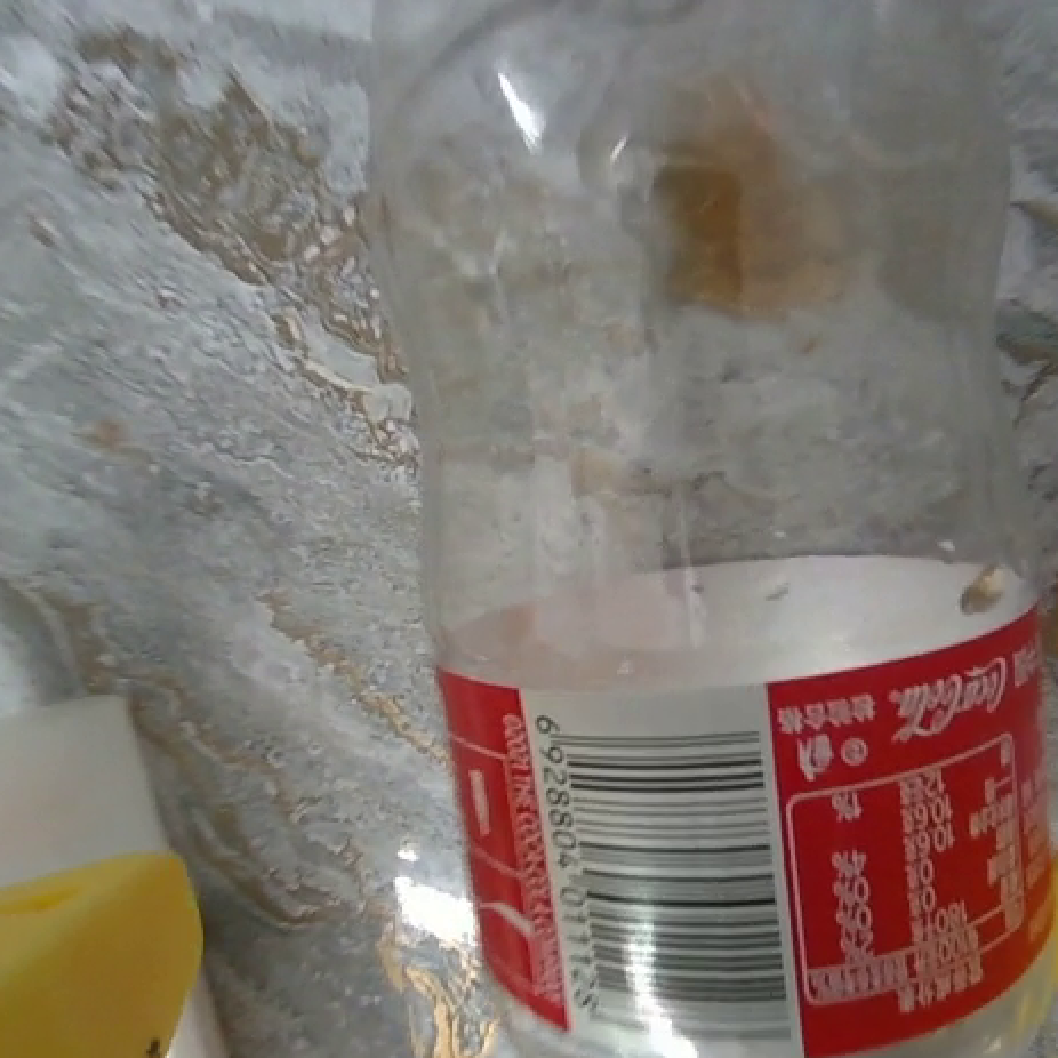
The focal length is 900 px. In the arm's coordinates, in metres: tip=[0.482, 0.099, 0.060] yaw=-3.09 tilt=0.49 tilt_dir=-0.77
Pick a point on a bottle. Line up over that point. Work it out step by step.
Bottle: at (691, 234)
Going straight down, the gripper lands at: (715, 761)
Gap right in the picture: about -0.001 m
Gap up in the picture: about 0.075 m
Picture right, in the arm's axes = (cos(yaw), sin(yaw)) = (cos(-3.09), sin(-3.09)) = (-0.999, -0.052)
Picture up, in the arm's axes = (-sin(yaw), cos(yaw)) = (0.052, -0.999)
Move = gap right * picture right + gap up * picture up = -0.001 * (-0.999, -0.052) + 0.075 * (0.052, -0.999) = (0.005, -0.075) m
Goal = tip + move = (0.482, 0.099) + (0.005, -0.075) = (0.487, 0.024) m
Distance to move = sqrt(0.005^2 + (-0.075)^2) = 0.075 m
Lined up to begin with (within 0.02 m)? 0.075 >= 0.02, so no
